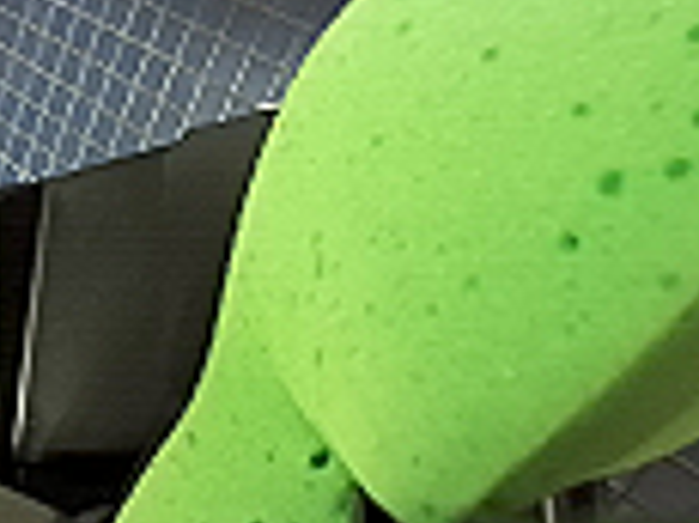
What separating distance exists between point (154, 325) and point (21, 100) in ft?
2.119

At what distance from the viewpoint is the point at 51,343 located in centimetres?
43.2

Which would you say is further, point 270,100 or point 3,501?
point 270,100

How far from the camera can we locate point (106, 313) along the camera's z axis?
41.1 centimetres

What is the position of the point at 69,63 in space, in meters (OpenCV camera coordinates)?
(-0.417, -0.295, 0.760)

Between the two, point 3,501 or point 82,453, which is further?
point 82,453

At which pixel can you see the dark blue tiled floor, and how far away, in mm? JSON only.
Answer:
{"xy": [88, 69], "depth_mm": 747}

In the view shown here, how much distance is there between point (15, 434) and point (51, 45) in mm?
616

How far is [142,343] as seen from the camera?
388mm

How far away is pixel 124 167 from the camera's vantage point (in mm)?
431

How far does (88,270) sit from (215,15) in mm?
385

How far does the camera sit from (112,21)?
72.1 centimetres

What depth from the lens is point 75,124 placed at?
760mm

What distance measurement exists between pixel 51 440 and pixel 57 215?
0.637ft

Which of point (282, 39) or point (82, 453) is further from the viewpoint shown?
point (282, 39)

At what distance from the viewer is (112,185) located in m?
0.433

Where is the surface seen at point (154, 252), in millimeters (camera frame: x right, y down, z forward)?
(-150, -7, 397)

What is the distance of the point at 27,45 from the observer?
798 millimetres
